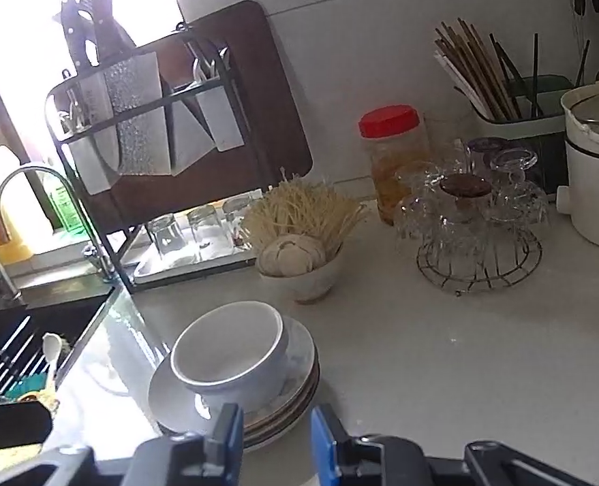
Measured point to point, the plates seen at (266, 399) and the surface at (488, 73) are 21.8 inches apart.
The vector from the surface at (420, 46) to the surface at (543, 355) has a length of 20.2 inches.
The depth of the plates seen at (266, 399) is 18.3 inches.
The surface at (420, 46) lies at roughly 29.5 inches from the camera.
Looking through the camera, the surface at (87, 135) is about 28.1 inches away.
